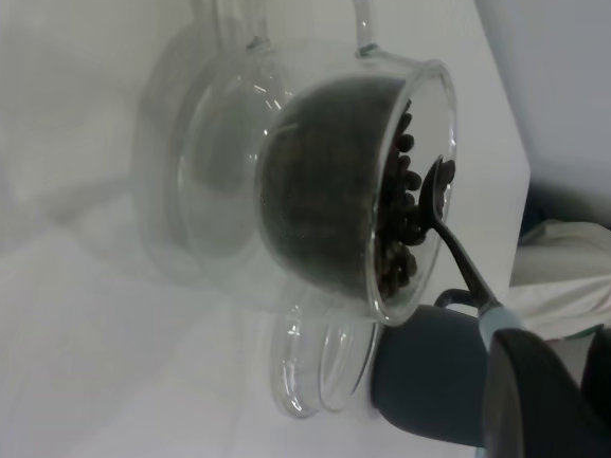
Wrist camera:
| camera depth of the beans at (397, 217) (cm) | 21 |
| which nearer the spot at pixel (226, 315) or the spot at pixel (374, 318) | spot at pixel (374, 318) |
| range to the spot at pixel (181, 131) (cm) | 23 |
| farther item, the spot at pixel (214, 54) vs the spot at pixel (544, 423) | spot at pixel (214, 54) |
